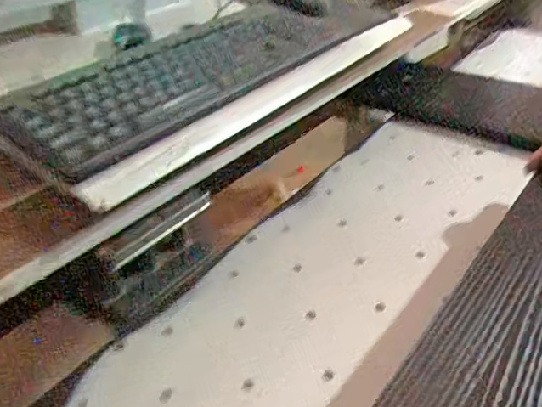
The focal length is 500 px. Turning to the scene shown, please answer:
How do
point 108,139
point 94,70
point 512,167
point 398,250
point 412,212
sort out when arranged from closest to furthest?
point 108,139, point 94,70, point 398,250, point 412,212, point 512,167

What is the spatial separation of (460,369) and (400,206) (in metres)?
0.291

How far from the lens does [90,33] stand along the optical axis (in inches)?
24.93

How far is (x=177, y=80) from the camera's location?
51.3cm

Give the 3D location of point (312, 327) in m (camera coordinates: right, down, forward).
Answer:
(0.040, 0.121, 0.482)

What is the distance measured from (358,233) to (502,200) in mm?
199

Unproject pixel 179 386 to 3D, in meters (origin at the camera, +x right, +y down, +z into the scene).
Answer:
(-0.079, 0.158, 0.420)

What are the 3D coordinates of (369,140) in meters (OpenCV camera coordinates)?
(0.155, -0.098, 0.788)

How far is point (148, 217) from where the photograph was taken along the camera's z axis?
0.482 metres

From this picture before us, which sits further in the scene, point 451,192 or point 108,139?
point 451,192

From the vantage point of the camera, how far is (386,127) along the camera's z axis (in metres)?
0.828

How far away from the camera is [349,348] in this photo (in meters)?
0.456

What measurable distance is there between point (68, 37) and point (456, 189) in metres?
0.538

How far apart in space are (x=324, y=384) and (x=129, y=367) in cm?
17.5

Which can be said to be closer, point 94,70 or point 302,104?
point 94,70

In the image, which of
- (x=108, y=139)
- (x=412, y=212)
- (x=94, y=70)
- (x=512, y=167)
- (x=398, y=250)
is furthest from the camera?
(x=512, y=167)

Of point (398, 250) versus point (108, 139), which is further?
point (398, 250)

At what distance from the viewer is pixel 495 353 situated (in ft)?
1.316

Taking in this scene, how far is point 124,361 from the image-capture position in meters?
0.443

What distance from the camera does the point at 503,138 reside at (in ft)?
2.491

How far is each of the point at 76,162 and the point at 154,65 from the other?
16.5 centimetres

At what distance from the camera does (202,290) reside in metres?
0.511

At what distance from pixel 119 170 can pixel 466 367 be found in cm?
32.4
